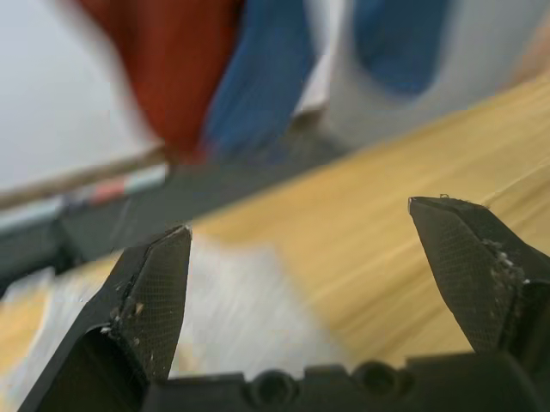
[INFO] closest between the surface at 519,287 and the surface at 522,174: The surface at 519,287.
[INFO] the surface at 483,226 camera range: 8 centimeters.
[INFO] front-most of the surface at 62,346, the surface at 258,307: The surface at 62,346.
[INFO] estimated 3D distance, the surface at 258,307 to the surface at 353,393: 18 centimeters.
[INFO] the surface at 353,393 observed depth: 5 centimeters.
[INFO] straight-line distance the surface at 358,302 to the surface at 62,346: 21 centimeters.
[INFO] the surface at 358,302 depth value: 24 centimeters.
